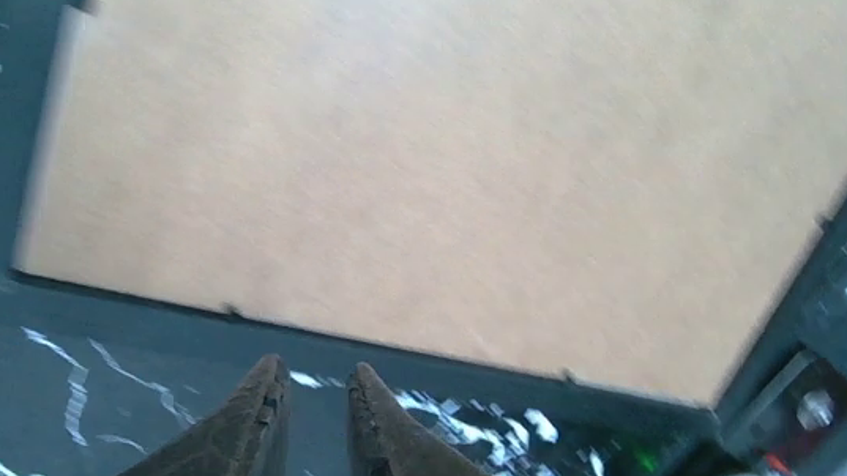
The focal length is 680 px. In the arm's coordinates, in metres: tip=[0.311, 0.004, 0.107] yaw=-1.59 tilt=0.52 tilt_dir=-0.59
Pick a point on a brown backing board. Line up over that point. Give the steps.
Brown backing board: at (464, 131)
Going straight down, the gripper lands at: (239, 231)
Error right in the picture ≈ 0.078 m
Error up in the picture ≈ 0.029 m
Picture right, in the arm's axes = (cos(yaw), sin(yaw)) = (cos(-1.59), sin(-1.59)) = (-0.019, -1.000)
Picture up, in the arm's axes = (-sin(yaw), cos(yaw)) = (1.000, -0.019)
Move = error right × picture right + error up × picture up = 0.078 × (-0.019, -1.000) + 0.029 × (1.000, -0.019) = (0.028, -0.079) m
Target = tip + move = (0.311, 0.004) + (0.028, -0.079) = (0.339, -0.075) m
Distance to move = √(0.028² + (-0.079)²) = 0.084 m
Lined up before the move (within 0.02 m)? 0.084 ≥ 0.02, so no
